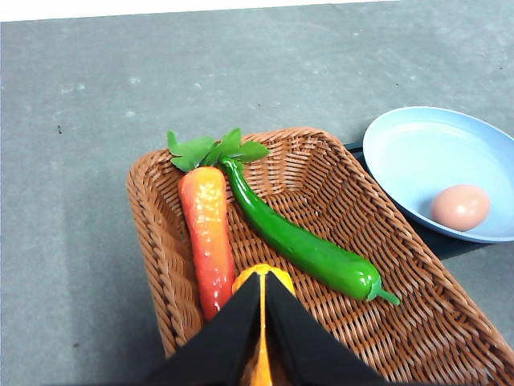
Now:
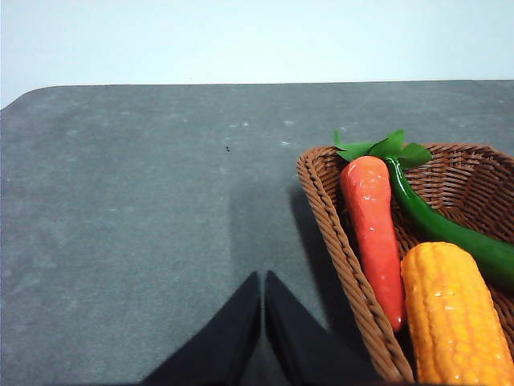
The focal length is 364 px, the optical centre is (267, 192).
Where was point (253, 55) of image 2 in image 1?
out of view
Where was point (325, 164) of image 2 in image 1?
[163, 171]
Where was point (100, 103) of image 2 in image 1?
out of view
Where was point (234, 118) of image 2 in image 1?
[66, 78]
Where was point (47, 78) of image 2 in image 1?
out of view
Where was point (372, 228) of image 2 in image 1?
[205, 253]
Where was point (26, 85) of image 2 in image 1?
out of view
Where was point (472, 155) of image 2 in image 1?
[308, 140]
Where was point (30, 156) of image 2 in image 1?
out of view
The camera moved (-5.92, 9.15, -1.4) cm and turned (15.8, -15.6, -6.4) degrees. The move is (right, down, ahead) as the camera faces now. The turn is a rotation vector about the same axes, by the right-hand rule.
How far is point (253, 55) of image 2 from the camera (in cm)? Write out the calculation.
In image 1: out of view, so can't triangulate
Depth ~ 70.0 cm
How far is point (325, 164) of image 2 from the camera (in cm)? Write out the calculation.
In image 1: (163, 171)
Lens distortion: small
With the camera's turn undone = (163, 171) rotated by (-15.8, 15.6, 6.4) degrees = (262, 266)
Parallax in y = 266 - 164 = 102 px
Pixels from centre = 266 - 192 = 74 px
Depth = (focal length * move down - pixels from centre * move ahead) / parallax = (364 * 9.15 - 74 * (-1.4)) / 102 = (3330.6 - (-103.6)) / 102 = 3434.2 / 102 = 33.7 cm
